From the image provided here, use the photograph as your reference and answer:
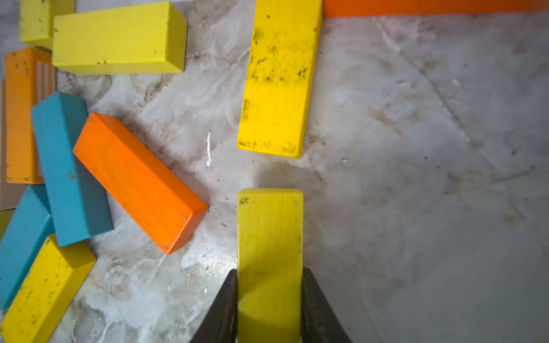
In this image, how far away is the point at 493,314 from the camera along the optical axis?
0.255ft

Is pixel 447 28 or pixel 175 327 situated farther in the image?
pixel 175 327

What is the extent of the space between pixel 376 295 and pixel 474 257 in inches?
1.64

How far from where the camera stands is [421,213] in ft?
0.275

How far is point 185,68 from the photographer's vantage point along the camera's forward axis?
11.4 cm

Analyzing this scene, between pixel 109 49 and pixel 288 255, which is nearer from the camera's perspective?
pixel 288 255

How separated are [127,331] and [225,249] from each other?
92mm

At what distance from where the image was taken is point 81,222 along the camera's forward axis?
11.7cm

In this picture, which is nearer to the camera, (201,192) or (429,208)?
(429,208)

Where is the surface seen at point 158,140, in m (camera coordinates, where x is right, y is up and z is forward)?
(-0.069, 0.017, 0.119)

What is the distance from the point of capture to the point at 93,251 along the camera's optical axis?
13.4cm

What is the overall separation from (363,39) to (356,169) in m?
0.056

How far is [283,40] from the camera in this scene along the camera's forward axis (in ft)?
0.276

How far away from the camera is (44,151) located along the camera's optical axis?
12.4cm

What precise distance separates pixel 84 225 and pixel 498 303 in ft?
0.687

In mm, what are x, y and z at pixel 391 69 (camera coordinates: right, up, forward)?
(54, 42, 86)

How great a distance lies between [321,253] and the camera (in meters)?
0.095
